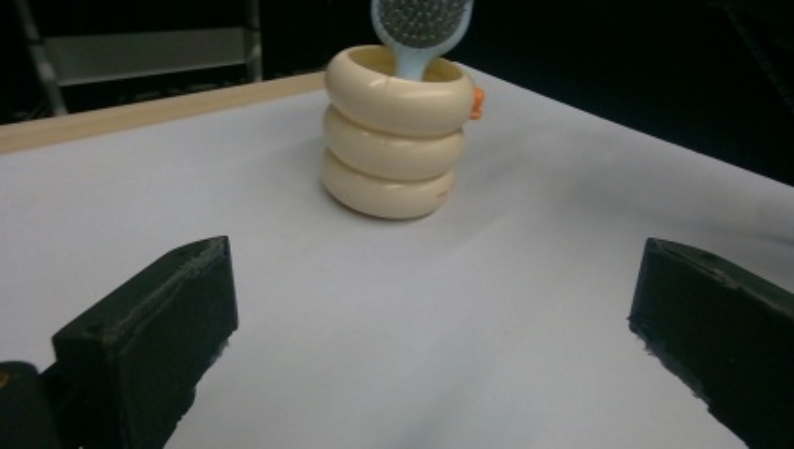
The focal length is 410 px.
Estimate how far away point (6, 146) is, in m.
0.329
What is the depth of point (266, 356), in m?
0.196
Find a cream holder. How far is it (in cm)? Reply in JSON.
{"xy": [396, 118], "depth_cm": 24.5}
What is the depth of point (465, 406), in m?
0.193
